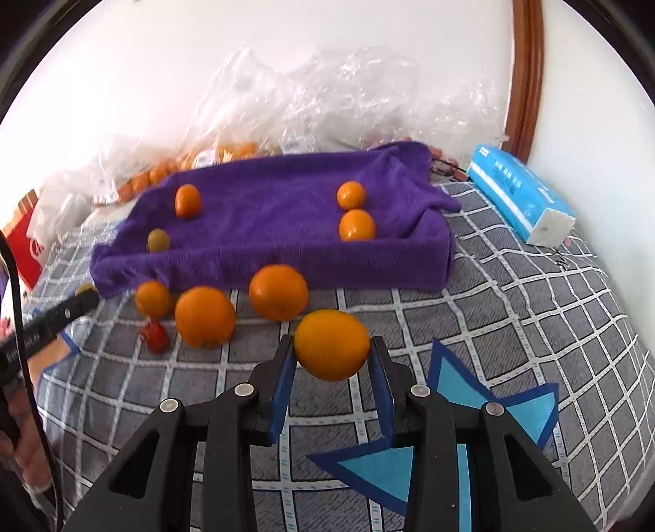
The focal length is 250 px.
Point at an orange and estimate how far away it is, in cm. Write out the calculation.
Location: (278, 292)
Edge pixels: (248, 293), (308, 293)
Apparent span = 308 − 248 = 60 px
Actual span ≈ 4.0 cm
Depth = focal length × actual span / apparent span = 250 × 4.0 / 60 = 16.7 cm
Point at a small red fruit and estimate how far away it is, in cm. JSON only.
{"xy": [153, 335], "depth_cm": 14.6}
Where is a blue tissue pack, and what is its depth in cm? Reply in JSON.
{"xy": [533, 209], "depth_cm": 20.1}
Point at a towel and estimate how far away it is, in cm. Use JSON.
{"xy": [269, 209], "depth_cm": 26.6}
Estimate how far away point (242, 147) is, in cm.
36.0
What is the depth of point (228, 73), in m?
0.28
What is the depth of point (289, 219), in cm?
25.3
